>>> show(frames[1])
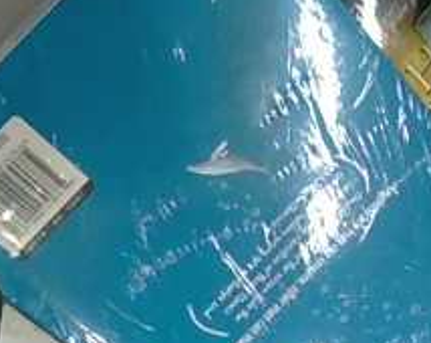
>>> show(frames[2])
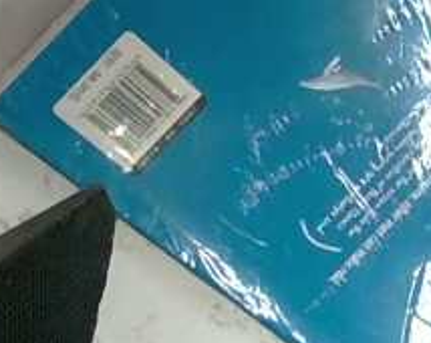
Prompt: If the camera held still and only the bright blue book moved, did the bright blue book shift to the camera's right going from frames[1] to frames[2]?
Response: Yes

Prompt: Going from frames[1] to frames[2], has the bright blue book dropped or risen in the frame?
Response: Risen

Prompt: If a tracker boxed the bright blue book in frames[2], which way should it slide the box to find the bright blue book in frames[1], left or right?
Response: Left

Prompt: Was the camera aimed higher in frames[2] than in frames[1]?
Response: No

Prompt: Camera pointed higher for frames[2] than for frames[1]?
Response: No

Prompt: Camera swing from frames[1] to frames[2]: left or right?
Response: Left

